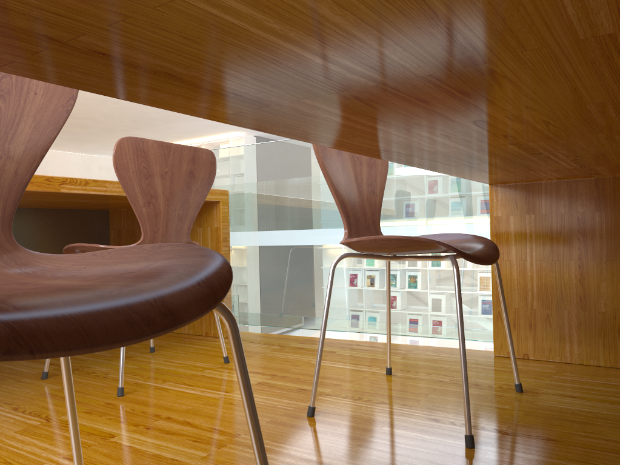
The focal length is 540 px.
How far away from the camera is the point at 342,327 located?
2068 millimetres

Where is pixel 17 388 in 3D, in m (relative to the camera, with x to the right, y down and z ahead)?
(-0.82, 0.44, 1.52)

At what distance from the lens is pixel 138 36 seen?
15.5 inches

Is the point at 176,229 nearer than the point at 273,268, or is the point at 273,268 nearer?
the point at 176,229

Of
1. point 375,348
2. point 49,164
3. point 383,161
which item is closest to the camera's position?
point 383,161

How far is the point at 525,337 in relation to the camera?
1.69m

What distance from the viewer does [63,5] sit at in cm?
34

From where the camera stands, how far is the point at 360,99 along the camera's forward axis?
593 millimetres

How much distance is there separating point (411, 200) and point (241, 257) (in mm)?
785

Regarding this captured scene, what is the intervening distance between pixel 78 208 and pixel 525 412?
77.7 inches

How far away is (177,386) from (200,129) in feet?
27.8

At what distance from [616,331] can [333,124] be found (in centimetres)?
126

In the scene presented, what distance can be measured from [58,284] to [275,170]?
172cm

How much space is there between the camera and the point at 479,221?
1.82 meters

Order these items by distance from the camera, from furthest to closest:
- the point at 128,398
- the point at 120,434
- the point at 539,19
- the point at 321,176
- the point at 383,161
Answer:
the point at 321,176
the point at 383,161
the point at 128,398
the point at 120,434
the point at 539,19

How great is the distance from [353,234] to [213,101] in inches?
30.0

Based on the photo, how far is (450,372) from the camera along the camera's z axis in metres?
1.56

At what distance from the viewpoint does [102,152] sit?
459 inches

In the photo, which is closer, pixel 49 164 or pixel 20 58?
pixel 20 58

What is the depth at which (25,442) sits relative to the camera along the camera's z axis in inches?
43.3

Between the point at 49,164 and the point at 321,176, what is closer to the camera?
the point at 321,176

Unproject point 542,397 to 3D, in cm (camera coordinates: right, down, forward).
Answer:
(56, 40, 130)

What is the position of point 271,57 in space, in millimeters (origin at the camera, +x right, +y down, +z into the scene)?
(-32, -146, 447)
